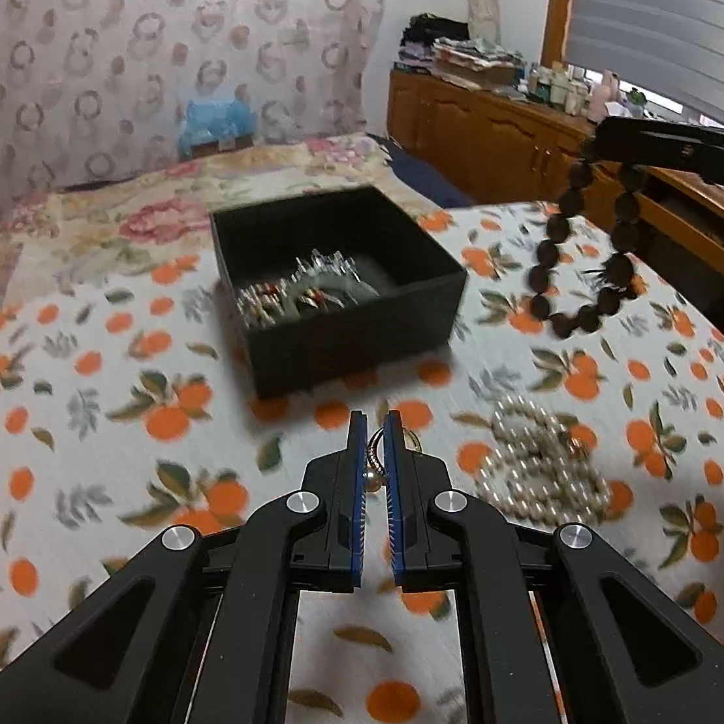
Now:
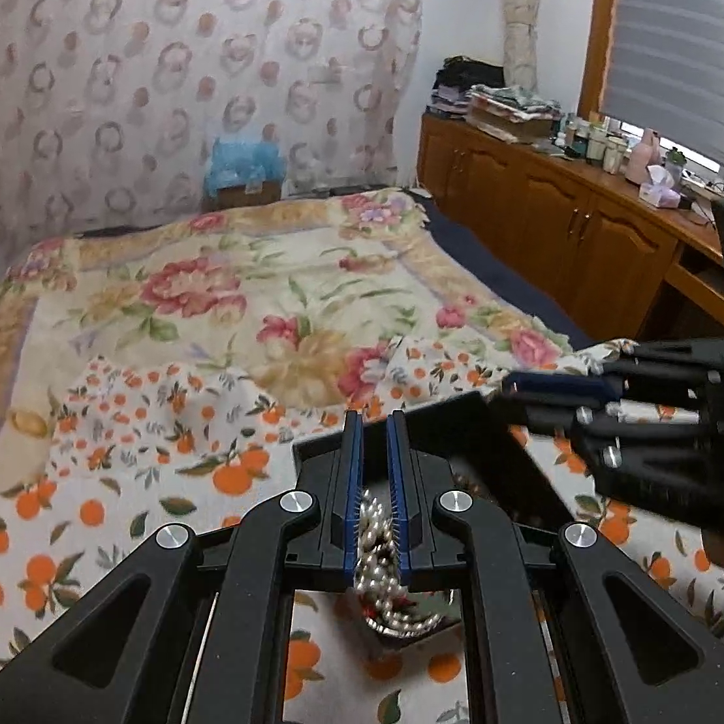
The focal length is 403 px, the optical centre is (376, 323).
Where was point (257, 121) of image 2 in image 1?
[229, 83]
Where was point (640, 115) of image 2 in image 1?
[602, 61]
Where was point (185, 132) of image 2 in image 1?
[159, 96]
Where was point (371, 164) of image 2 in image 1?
[340, 119]
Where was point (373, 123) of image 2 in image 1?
[341, 79]
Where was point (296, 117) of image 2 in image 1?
[266, 76]
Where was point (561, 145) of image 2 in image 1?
[523, 91]
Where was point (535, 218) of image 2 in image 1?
[499, 159]
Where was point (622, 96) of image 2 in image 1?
[584, 45]
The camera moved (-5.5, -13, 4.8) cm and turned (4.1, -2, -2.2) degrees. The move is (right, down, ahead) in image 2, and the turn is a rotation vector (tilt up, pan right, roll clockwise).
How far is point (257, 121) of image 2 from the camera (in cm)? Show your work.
In image 1: (229, 83)
Lens distortion: too large to triangulate
Depth ~ 169.6 cm
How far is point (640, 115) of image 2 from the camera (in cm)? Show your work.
In image 1: (602, 61)
Lens distortion: too large to triangulate
Depth ~ 133.8 cm
